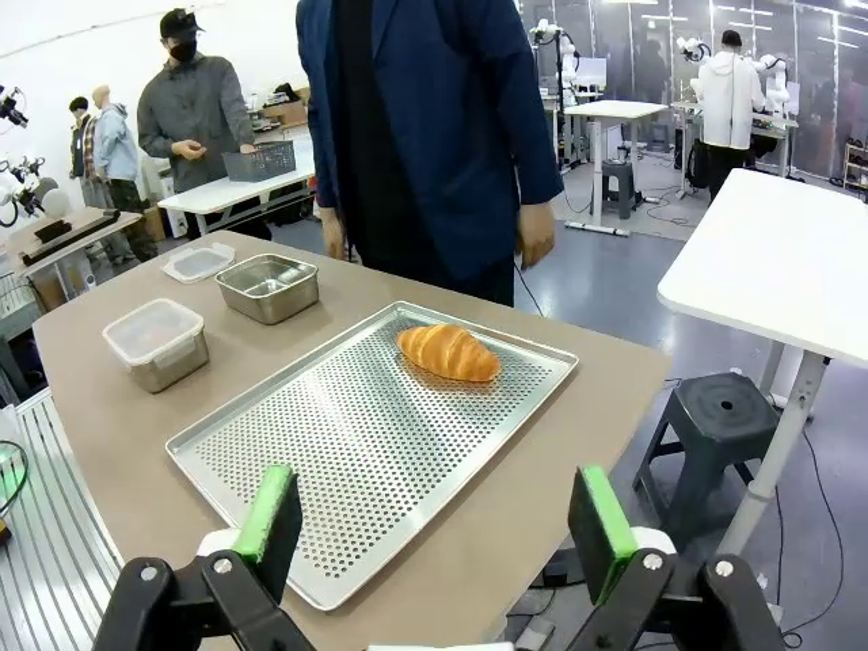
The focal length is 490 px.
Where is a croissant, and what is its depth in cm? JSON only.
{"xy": [444, 349], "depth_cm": 57.1}
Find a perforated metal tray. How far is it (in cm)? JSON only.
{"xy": [381, 437], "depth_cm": 50.9}
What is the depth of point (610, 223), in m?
3.428
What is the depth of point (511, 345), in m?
0.633
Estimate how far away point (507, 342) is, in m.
0.637
